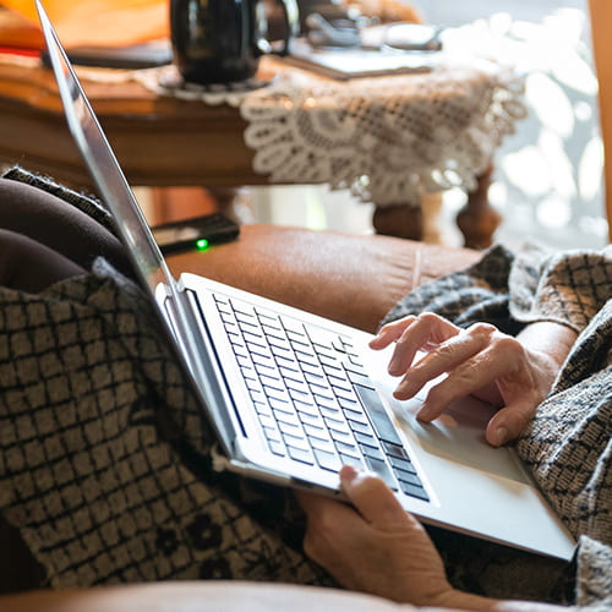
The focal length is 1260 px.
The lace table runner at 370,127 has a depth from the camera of 1.354 meters.
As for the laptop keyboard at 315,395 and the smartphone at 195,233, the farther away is the smartphone.
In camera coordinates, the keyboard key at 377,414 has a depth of 0.838 meters.
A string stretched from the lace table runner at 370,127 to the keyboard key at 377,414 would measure 0.579 meters.
